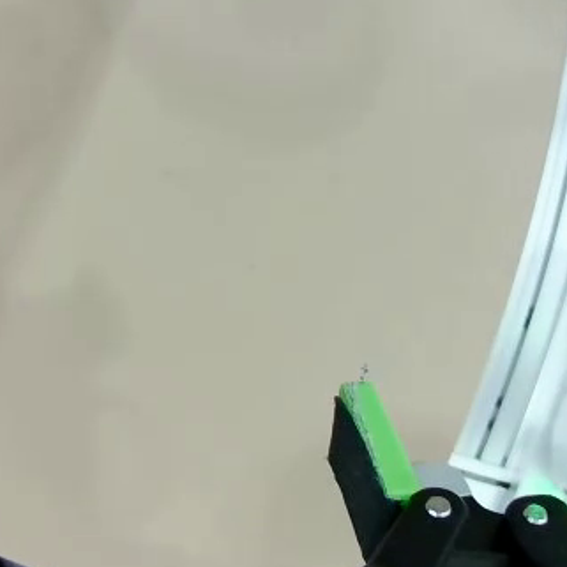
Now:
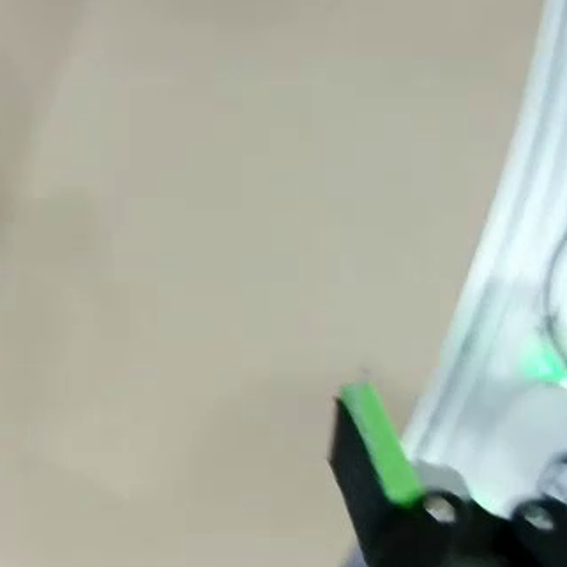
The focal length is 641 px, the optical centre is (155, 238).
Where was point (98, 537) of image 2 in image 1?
[157, 483]
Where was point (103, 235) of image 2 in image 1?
[177, 140]
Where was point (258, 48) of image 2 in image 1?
out of view
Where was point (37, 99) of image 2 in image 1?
[115, 12]
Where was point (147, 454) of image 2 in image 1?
[217, 380]
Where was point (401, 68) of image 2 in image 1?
out of view
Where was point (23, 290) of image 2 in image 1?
[93, 194]
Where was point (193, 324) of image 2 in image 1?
[268, 233]
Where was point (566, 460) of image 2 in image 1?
out of view
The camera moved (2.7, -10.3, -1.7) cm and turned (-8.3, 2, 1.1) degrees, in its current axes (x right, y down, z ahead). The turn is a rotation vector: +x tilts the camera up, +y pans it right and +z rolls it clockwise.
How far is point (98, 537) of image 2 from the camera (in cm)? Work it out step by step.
Match in image 1: (157, 483)
Lens distortion: too large to triangulate
Depth by eye ≈ 37.6 cm
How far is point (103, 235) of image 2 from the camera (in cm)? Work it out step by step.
Match in image 1: (177, 140)
Lens distortion: small
With the camera's turn undone = (177, 140) rotated by (8.3, -2, -1.1) degrees = (152, 42)
Shift in y = 42 - 235 = -193 px
Pixels from centre = 42 - 238 = -196 px
Depth = (focal length · move down - pixels from centre · move ahead) / shift = (641 · (-10.3) - (-196) · (-1.7)) / (-193) = (-6602.3 - 333.2) / (-193) = -6935.5 / (-193) = 35.9 cm
